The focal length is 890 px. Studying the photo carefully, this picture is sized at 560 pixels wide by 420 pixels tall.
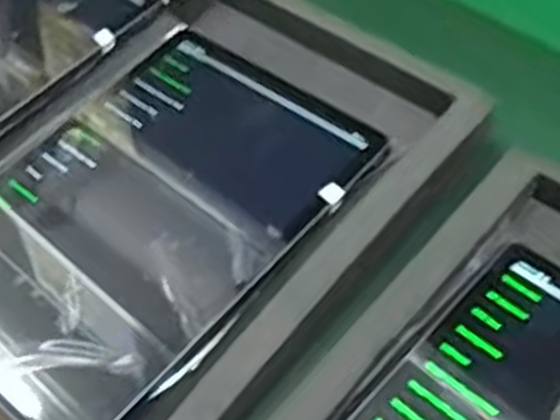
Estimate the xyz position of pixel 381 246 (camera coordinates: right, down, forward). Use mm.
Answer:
(52, 19, 473)

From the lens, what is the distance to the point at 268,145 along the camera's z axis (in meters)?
0.528

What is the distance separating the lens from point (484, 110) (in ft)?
1.678

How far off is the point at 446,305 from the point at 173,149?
181 millimetres

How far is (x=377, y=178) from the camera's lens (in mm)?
501

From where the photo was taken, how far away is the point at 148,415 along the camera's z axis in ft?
1.408

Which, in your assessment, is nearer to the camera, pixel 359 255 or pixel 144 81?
pixel 359 255

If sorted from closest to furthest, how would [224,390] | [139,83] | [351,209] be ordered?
1. [224,390]
2. [351,209]
3. [139,83]

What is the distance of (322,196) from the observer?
1.645 ft

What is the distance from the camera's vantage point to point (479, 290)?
469 mm

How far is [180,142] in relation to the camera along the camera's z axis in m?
0.530

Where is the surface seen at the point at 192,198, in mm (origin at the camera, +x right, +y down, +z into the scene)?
(-50, -6, 503)

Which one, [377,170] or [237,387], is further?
[377,170]

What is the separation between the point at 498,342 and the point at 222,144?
0.627ft

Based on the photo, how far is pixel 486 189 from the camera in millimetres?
490

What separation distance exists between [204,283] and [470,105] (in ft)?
0.598

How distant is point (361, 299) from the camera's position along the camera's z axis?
459 millimetres

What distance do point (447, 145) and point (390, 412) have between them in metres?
0.155

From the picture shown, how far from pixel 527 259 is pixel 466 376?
0.258 feet

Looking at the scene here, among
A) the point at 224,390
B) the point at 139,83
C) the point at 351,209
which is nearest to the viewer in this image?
the point at 224,390

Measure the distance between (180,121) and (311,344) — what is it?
0.566 ft

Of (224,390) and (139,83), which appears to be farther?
(139,83)

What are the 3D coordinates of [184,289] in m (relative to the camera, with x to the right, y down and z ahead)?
(-0.051, 0.042, 0.469)
